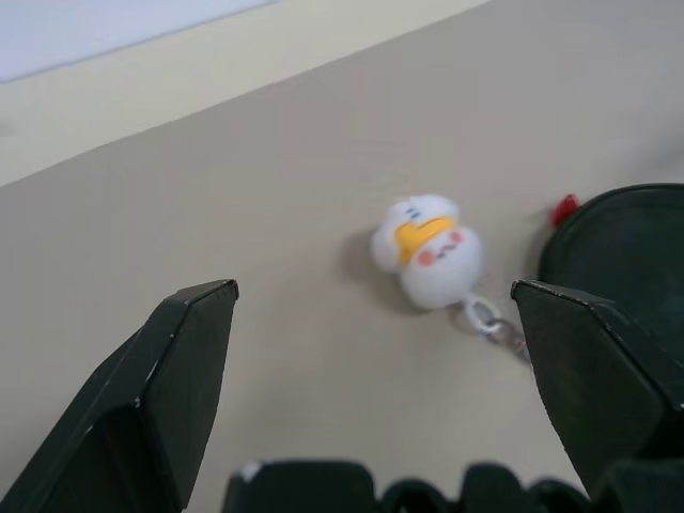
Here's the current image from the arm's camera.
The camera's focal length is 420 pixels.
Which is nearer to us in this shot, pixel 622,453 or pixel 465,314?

pixel 622,453

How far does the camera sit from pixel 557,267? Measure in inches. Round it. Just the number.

9

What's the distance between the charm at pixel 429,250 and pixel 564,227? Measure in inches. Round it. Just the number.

4

